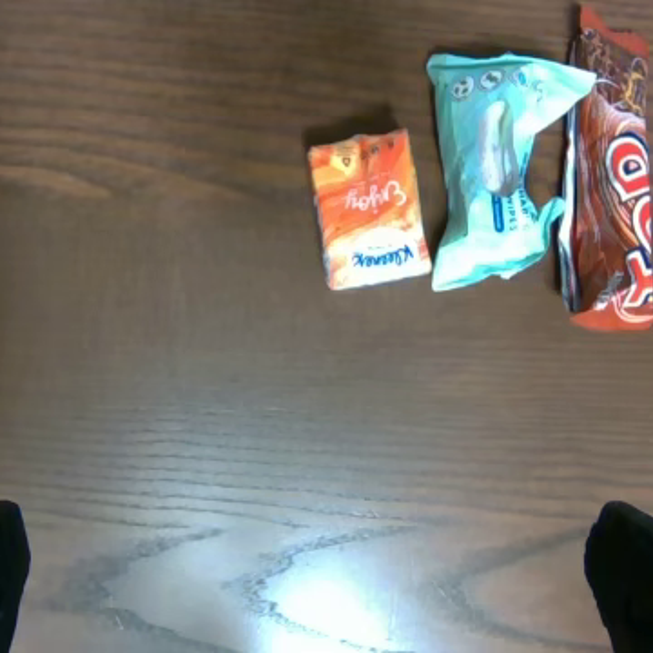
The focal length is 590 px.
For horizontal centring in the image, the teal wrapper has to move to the left.
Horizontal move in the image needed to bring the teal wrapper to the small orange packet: left.
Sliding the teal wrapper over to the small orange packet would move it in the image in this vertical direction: down.
